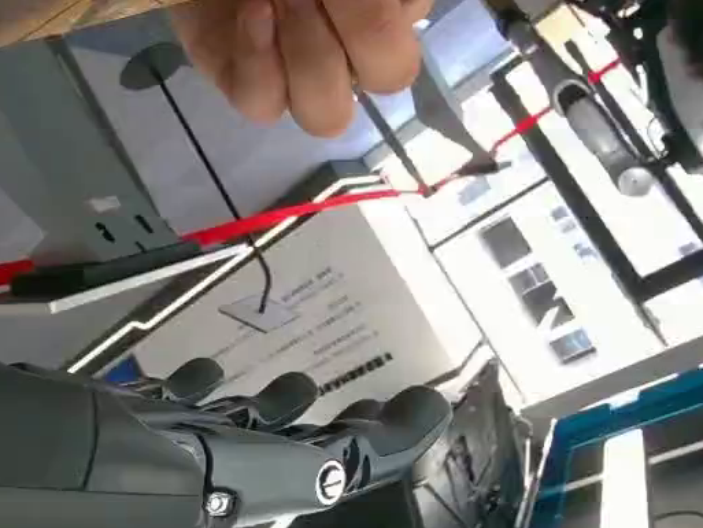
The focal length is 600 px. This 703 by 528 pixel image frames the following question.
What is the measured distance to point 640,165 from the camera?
170.0cm

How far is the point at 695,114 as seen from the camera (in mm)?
1602

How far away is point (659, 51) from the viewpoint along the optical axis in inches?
63.89

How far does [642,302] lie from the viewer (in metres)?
5.208

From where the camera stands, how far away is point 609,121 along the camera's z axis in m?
1.706
